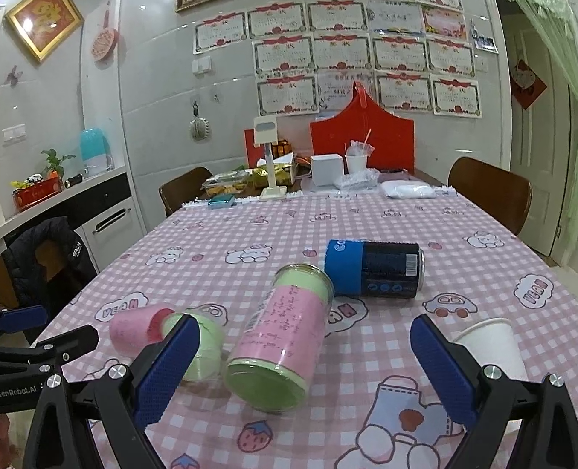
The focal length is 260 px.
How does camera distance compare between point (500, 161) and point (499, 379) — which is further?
point (500, 161)

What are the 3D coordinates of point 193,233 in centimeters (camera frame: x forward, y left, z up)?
(56.6, 21.6, 0.3)

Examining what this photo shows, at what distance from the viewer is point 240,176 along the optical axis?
864mm

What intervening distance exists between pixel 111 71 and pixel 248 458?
5.861 feet

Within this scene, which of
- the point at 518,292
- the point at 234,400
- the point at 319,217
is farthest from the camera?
the point at 319,217

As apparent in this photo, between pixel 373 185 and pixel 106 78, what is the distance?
1602mm

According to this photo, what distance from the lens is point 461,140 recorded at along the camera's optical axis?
1040 mm

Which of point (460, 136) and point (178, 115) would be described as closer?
point (460, 136)

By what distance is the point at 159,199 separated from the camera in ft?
4.577

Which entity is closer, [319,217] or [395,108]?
[319,217]

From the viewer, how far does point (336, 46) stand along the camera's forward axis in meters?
0.959

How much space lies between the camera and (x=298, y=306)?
211 millimetres

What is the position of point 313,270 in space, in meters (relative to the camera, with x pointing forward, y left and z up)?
(0.262, -0.025, -0.036)

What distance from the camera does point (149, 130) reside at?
123.0 cm

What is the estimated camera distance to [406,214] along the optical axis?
53.0 cm

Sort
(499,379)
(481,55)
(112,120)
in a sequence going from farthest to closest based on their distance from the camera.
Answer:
(112,120) → (481,55) → (499,379)

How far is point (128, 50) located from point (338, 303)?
5.560 ft

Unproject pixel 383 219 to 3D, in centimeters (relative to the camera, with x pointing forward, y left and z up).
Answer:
(52.0, -19.5, 3.3)

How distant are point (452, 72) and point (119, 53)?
1.819 meters

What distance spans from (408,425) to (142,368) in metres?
0.190

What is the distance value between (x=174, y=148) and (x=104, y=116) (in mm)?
579

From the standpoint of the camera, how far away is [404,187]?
0.630 metres

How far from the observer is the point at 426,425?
14.2 cm
